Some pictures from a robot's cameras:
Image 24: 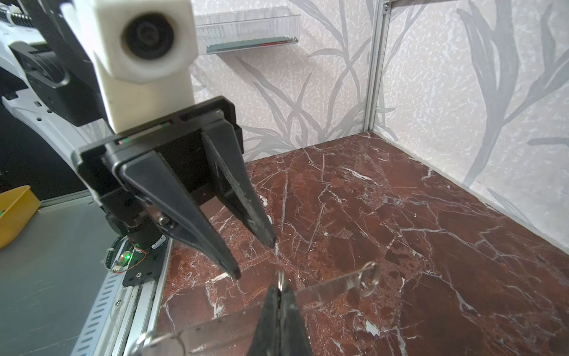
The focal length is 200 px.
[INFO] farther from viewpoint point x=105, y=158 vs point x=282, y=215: point x=282, y=215
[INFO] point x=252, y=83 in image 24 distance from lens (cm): 66
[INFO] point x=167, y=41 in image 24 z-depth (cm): 9
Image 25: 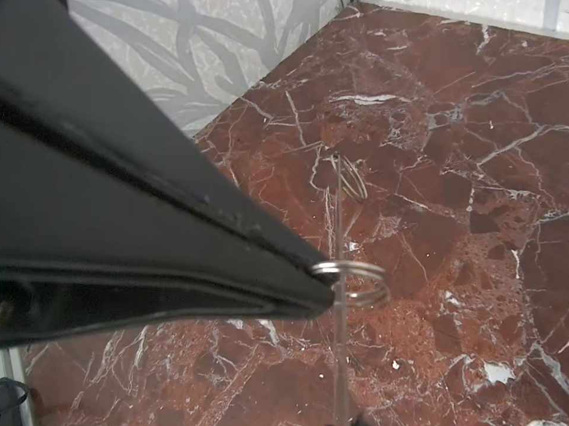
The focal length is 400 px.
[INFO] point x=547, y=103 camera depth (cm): 40
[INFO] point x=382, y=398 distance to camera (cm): 31
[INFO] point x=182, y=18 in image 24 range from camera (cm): 8
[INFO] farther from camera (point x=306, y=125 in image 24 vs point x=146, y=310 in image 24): point x=306, y=125 in image 24
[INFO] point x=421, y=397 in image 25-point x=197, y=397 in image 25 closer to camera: point x=421, y=397 in image 25
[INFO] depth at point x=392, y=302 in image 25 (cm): 35
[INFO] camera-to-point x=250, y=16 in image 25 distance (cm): 71
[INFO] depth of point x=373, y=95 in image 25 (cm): 54
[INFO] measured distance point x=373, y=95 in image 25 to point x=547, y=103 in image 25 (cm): 22
